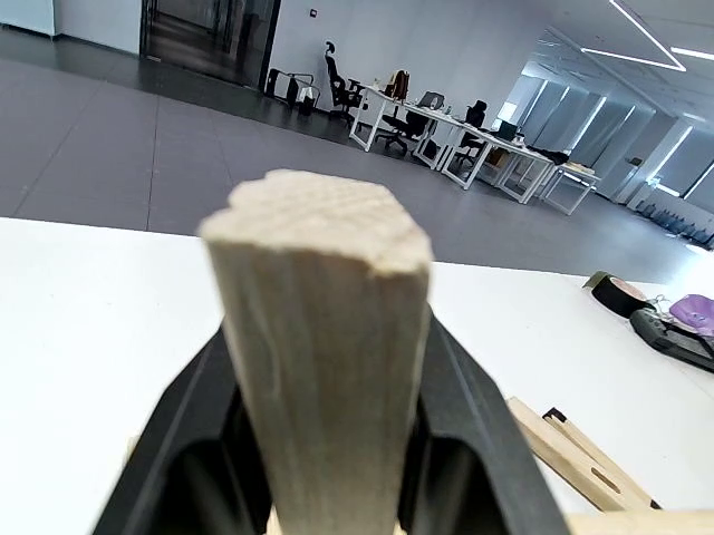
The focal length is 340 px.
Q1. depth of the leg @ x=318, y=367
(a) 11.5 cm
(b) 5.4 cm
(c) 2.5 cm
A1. b

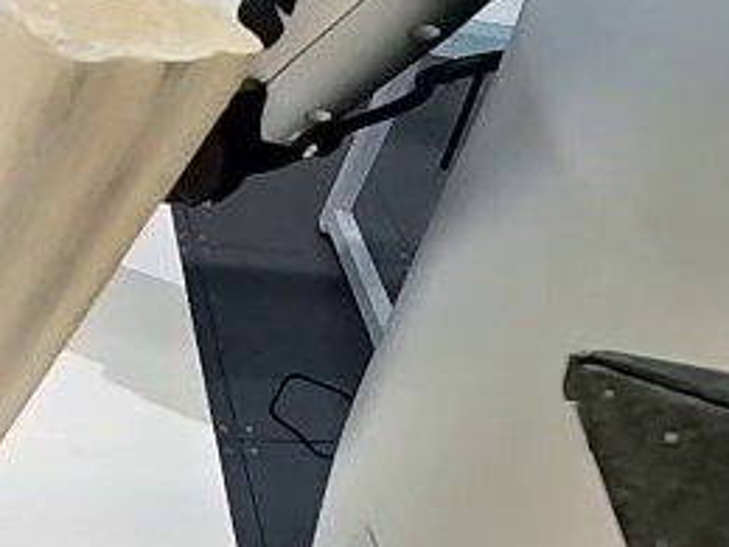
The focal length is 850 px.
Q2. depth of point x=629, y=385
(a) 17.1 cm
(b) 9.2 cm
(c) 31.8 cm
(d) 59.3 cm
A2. b

